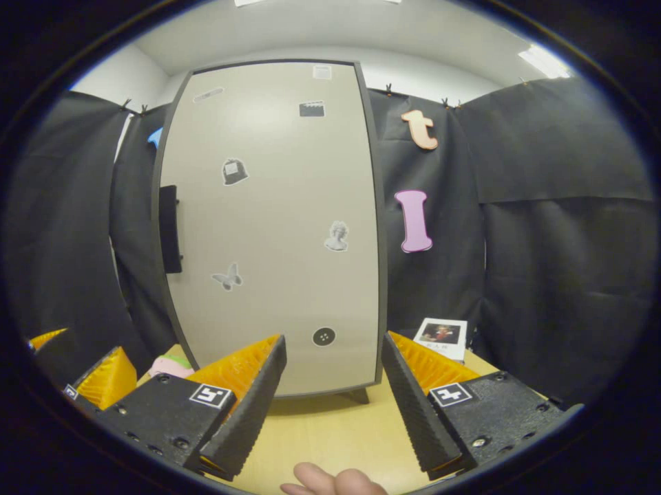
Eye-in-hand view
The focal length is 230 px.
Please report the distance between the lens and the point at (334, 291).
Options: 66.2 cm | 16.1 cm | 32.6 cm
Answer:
32.6 cm
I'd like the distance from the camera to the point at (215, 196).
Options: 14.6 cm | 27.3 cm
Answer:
27.3 cm
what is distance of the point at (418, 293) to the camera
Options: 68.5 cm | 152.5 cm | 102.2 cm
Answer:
102.2 cm
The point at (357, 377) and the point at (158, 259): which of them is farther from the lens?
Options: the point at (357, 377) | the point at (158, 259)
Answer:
the point at (357, 377)
